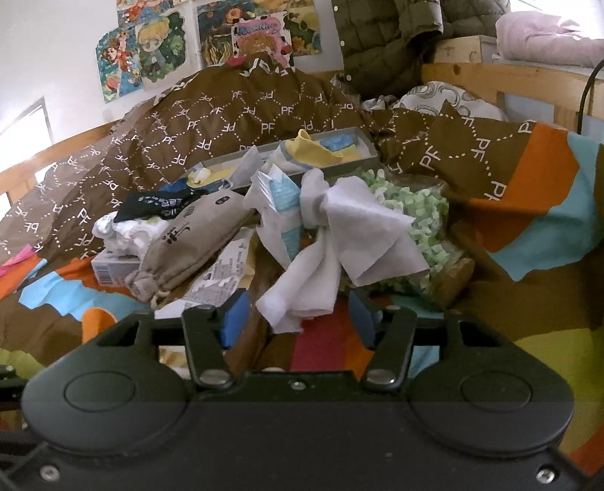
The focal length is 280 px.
Which of point [312, 150] and point [139, 249] is at the front, depth-wise? -> Point [139, 249].
If I'm looking through this camera, how far away is point [491, 123]? Answer in metres. -> 0.281 m.
What distance separates point [505, 164] from the camera? Answer in metres. -> 0.237 m.
Is point [460, 187] or is point [310, 270] the farther one from the camera? -> Point [460, 187].
In this picture, how far from the camera is point [510, 143]? Answer in metres. -> 0.239 m.
what's the real distance point [310, 270] to point [505, 164]
Answer in metres. -> 0.240 m.
